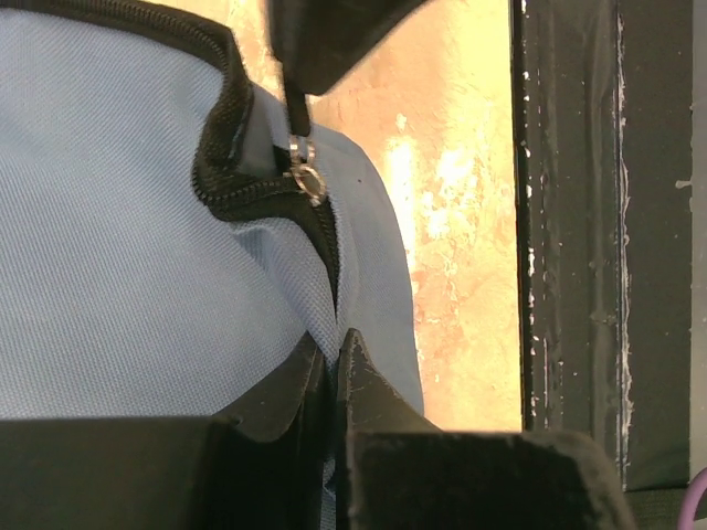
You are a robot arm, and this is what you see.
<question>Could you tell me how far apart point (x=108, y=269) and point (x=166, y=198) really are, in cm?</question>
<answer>I'd say 3 centimeters.</answer>
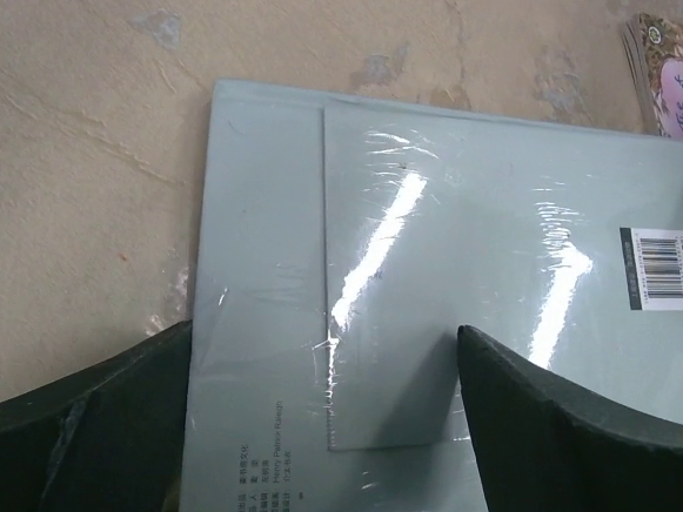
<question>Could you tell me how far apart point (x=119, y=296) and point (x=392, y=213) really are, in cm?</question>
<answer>I'd say 9 centimeters.</answer>
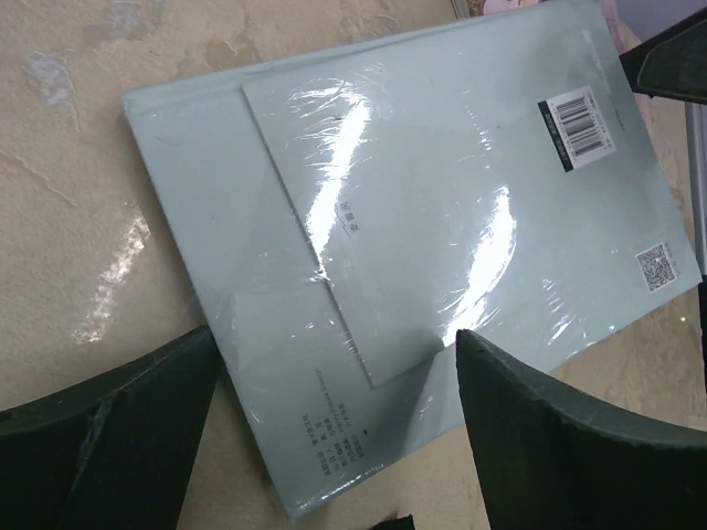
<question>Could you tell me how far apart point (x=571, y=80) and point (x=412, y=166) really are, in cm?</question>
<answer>I'd say 9 centimeters.</answer>
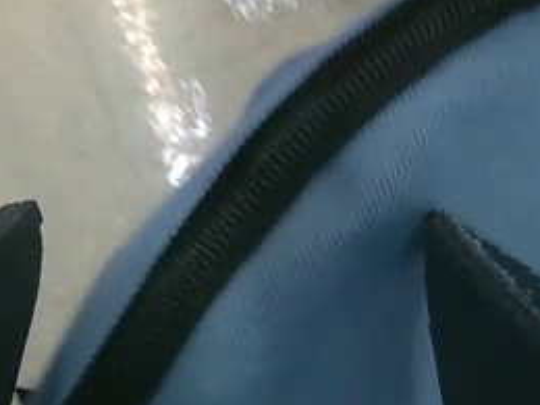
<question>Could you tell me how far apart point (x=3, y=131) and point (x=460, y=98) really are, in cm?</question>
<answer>I'd say 15 centimeters.</answer>
